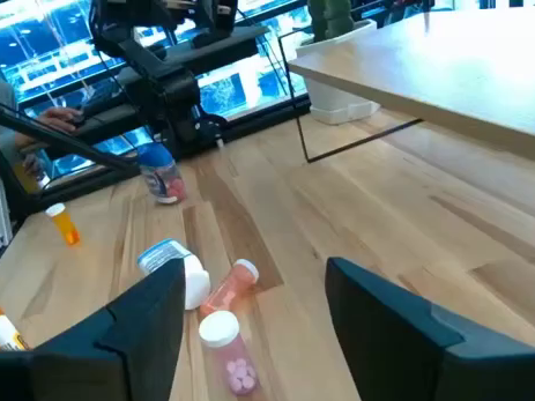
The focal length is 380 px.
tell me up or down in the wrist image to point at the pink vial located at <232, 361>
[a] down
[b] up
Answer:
a
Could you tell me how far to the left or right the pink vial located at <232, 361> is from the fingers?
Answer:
0.6 cm to the left.
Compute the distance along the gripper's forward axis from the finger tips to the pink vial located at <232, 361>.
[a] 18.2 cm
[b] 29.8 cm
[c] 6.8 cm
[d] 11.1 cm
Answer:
d
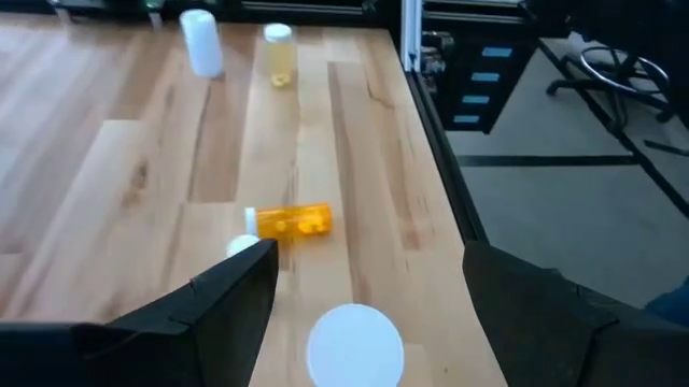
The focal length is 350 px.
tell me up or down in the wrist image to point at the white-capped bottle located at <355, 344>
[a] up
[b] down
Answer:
b
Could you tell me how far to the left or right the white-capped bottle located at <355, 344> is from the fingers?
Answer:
0.6 cm to the left.
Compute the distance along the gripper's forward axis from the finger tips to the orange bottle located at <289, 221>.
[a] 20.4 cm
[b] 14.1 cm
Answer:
b
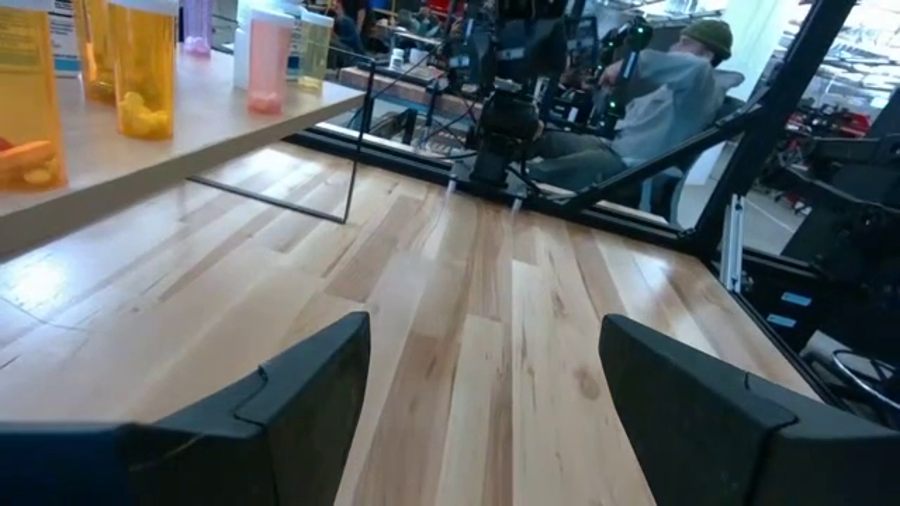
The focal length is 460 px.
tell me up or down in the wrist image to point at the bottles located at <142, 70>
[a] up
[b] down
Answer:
a
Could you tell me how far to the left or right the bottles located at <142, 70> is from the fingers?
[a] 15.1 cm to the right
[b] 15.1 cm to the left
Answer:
b
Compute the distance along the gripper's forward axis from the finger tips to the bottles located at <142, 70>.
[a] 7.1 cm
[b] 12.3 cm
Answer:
b
